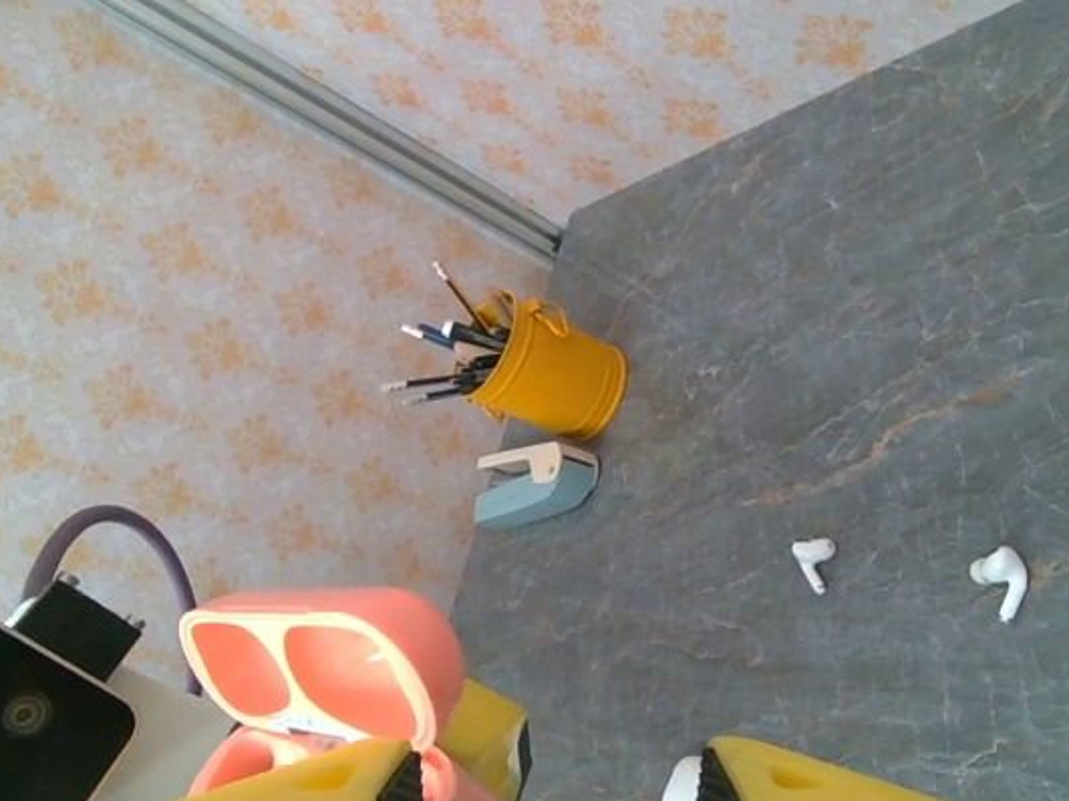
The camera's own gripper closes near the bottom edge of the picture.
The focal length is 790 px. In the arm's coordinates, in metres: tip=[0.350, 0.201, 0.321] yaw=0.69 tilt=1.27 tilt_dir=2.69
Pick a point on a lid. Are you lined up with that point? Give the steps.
Lid: at (359, 663)
Spot straight below the gripper: right of the picture
Gap right in the picture ~ -0.021 m
Gap up in the picture ~ 0.016 m
Picture right, in the arm's axes = (cos(yaw), sin(yaw)) = (cos(0.69), sin(0.69)) = (0.771, 0.637)
Picture up, in the arm's axes = (-sin(yaw), cos(yaw)) = (-0.637, 0.771)
Move = gap right * picture right + gap up * picture up = -0.021 * (0.771, 0.637) + 0.016 * (-0.637, 0.771) = (-0.026, -0.001) m
New position = tip + move = (0.350, 0.201) + (-0.026, -0.001) = (0.324, 0.200) m
Length of the move = sqrt((-0.026)**2 + (-0.001)**2) = 0.026 m
Lined up (within 0.02 m)? 0.026 >= 0.02, so no
